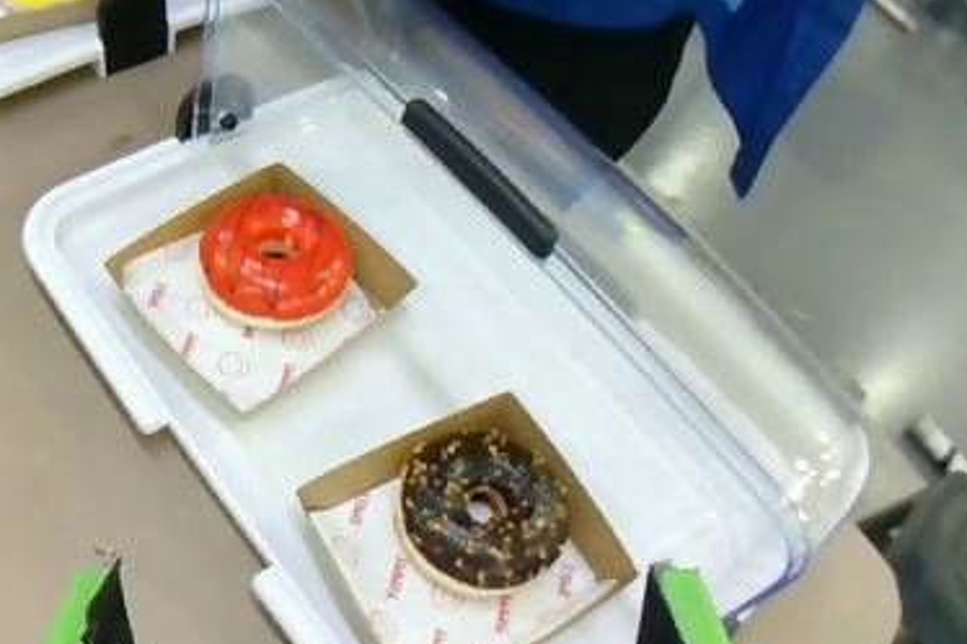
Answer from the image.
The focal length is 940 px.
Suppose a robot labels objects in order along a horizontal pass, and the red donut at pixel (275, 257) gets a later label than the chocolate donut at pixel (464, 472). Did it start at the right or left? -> right
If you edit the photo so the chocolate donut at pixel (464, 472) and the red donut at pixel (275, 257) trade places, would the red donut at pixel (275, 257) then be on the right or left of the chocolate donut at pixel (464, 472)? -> right
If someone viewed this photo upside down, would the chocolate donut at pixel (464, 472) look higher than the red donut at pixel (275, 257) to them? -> yes
